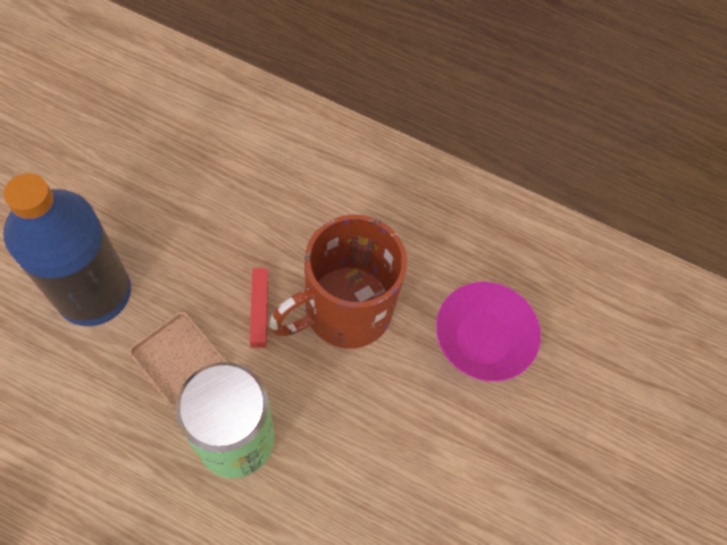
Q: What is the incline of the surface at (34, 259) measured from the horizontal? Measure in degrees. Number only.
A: 59
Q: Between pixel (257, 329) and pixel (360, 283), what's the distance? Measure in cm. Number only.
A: 10.7
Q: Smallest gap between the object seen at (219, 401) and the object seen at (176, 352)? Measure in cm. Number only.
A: 2.0
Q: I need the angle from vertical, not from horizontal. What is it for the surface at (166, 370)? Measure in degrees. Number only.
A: 90
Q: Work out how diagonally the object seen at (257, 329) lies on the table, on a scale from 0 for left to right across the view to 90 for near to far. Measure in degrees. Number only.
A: 88
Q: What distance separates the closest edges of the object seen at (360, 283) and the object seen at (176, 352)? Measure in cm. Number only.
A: 5.4
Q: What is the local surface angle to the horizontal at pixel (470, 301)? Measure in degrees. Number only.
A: 43
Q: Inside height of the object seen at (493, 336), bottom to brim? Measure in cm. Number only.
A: 2.1
